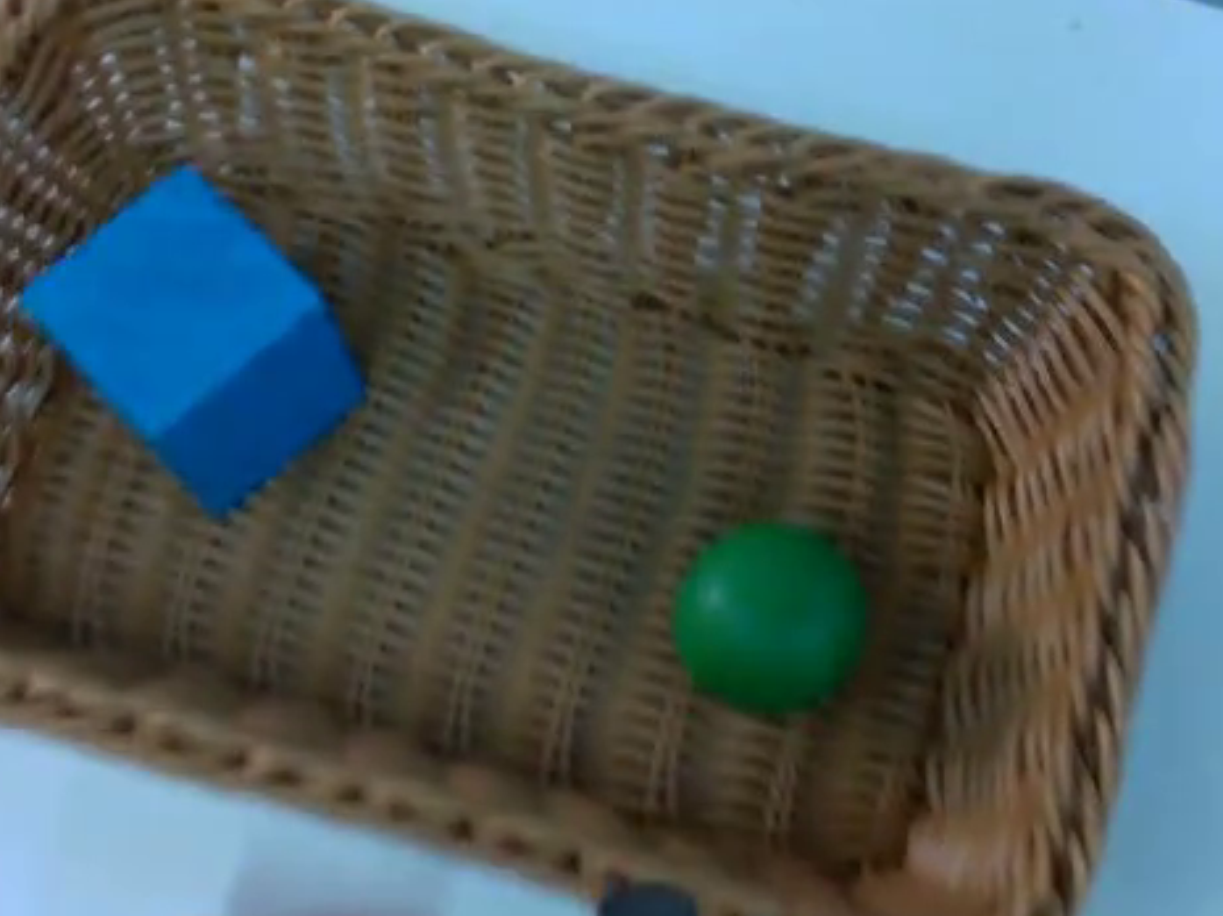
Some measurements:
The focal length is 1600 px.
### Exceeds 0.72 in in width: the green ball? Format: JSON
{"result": true}

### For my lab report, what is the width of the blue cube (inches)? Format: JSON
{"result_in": 2.8}

